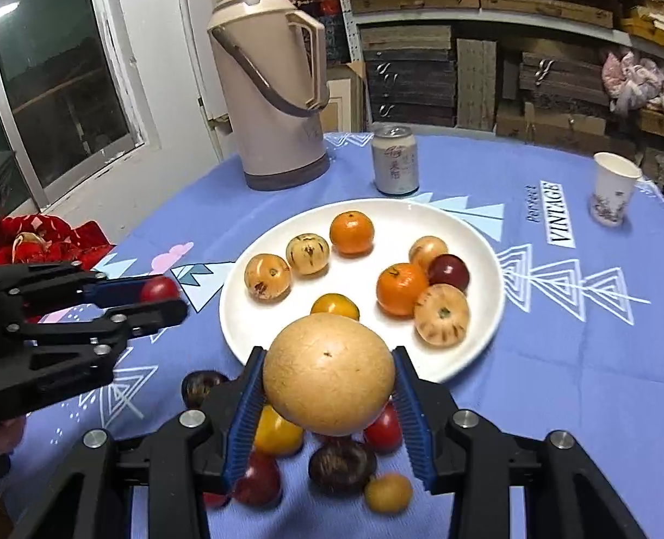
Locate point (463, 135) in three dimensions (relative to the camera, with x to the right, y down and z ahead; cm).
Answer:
(55.4, -56.6, 124.9)

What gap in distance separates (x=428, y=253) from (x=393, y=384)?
0.22 meters

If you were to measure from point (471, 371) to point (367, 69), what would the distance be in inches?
55.59

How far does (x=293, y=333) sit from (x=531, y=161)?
578 mm

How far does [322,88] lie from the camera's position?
47.7 centimetres

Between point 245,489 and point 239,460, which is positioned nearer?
point 239,460

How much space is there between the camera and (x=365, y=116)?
140.2cm

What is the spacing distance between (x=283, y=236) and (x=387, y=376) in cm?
29.5

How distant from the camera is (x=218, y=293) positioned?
36.4cm

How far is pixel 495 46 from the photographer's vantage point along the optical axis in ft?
3.17

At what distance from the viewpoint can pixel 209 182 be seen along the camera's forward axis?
62.3 cm

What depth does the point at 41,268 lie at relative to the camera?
160 mm

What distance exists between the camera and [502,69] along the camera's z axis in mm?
1167

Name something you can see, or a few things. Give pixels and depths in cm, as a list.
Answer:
- large tan round fruit (328, 375): 9.7 cm

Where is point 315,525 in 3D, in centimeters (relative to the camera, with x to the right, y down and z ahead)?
(-1.0, 16.5, 16.9)

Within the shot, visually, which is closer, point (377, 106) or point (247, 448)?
point (247, 448)

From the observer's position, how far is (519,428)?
19.3 centimetres

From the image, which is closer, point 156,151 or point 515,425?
point 515,425
